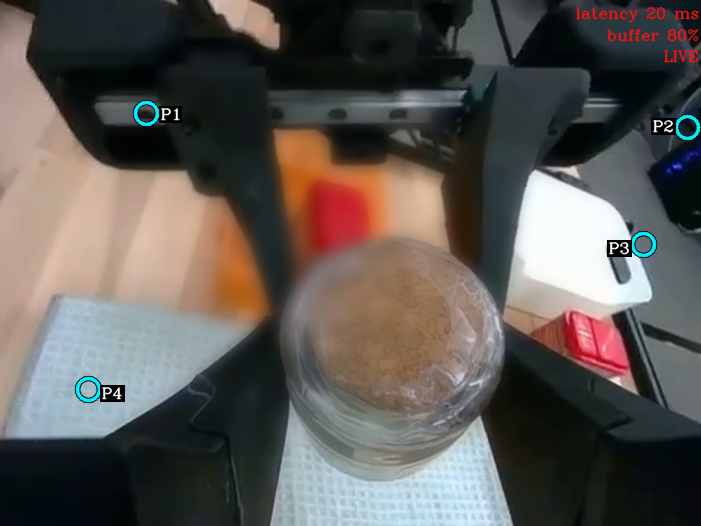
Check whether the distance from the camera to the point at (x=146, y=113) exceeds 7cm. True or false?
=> true
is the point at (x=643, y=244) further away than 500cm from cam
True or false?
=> false
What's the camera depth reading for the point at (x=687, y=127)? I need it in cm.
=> 327
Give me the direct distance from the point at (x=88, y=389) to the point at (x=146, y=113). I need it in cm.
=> 21
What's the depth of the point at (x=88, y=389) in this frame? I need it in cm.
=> 29
